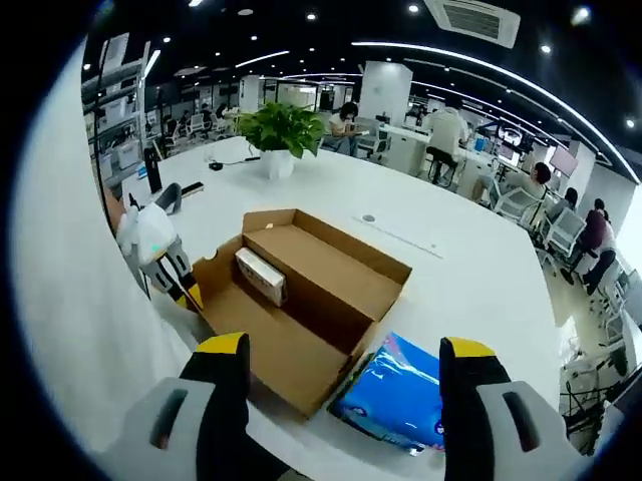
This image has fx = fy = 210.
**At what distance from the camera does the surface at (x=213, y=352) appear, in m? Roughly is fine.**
Approximately 0.08m.

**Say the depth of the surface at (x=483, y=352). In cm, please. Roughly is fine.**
Approximately 7cm.

